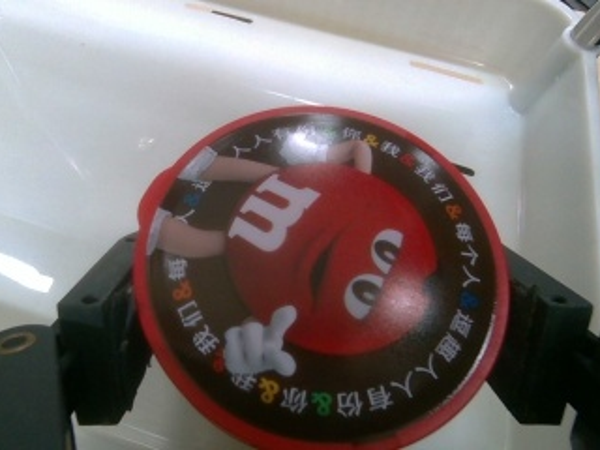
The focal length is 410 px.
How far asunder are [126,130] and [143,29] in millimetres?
67

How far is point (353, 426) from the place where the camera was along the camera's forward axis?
61 millimetres

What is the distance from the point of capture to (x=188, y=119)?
0.209 m

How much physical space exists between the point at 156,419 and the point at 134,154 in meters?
0.123

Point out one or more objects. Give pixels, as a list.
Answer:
- round candy tub (319,282)

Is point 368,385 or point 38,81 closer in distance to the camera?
point 368,385

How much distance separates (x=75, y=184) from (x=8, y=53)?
3.89 inches

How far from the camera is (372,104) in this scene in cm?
22.3

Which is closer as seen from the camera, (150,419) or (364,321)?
(364,321)

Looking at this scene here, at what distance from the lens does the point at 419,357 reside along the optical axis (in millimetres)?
67

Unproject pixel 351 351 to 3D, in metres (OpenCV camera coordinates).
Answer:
(0.008, 0.020, 0.066)

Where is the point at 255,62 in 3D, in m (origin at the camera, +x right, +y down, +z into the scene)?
(-0.025, -0.090, 0.224)

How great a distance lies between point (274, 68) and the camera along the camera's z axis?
224mm

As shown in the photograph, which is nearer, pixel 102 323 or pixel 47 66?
pixel 102 323

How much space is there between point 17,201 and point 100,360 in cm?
15.3

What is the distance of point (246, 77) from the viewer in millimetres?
220

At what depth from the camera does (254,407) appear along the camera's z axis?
6.2 centimetres

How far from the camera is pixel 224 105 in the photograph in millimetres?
214
